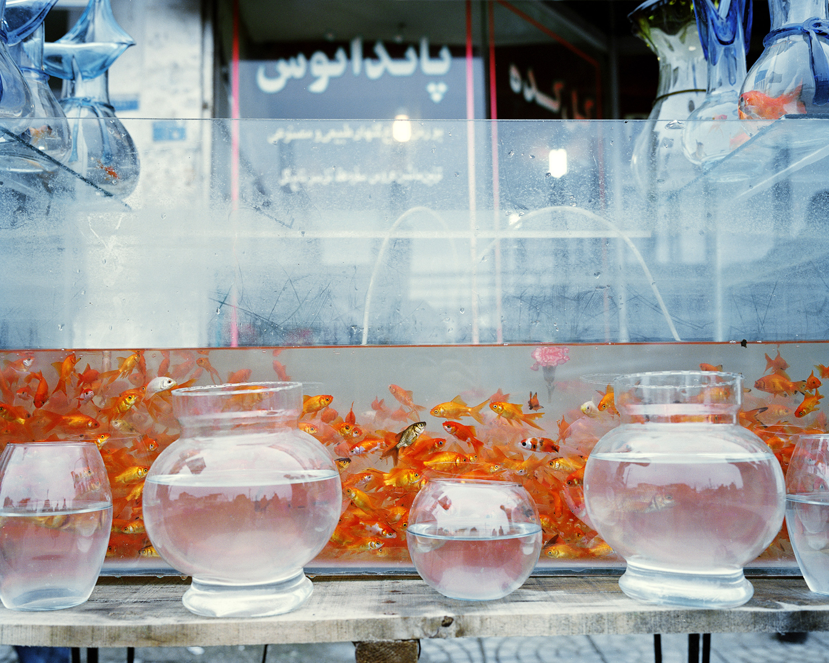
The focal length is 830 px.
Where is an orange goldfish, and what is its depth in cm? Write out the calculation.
Pixel: (770, 104)
Edge pixels: (737, 107), (804, 103)
Size in pixels = √((804 − 737)² + (107 − 103)²) = 67 px
Actual size ≈ 8.0 cm
Distance = focal length × actual size ÷ size in pixels = 830 × 8.0 ÷ 67 = 99.1 cm
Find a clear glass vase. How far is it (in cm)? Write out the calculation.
Pixel: (683, 489)
Edge pixels: (668, 371), (700, 607)
Size in pixels = √((700 − 668)² + (607 − 371)²) = 238 px
Actual size ≈ 23.3 cm
Distance = focal length × actual size ÷ size in pixels = 830 × 23.3 ÷ 238 = 81.3 cm
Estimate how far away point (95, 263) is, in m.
0.967
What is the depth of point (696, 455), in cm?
80.7
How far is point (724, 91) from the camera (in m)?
1.082
